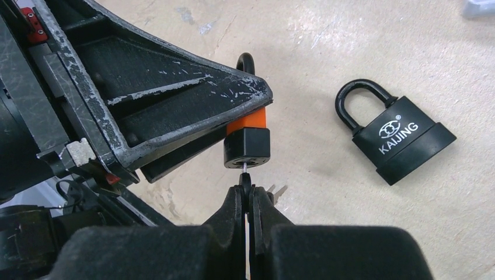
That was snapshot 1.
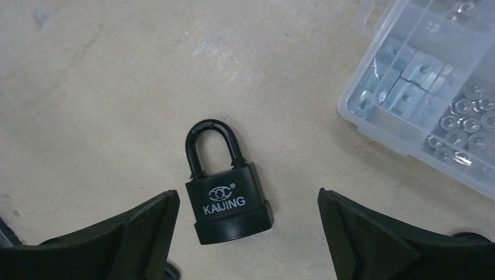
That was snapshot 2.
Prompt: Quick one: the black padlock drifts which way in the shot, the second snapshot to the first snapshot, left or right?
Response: right

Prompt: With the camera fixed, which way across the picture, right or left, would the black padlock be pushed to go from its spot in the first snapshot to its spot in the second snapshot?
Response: left

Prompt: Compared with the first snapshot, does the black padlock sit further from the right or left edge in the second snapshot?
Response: right

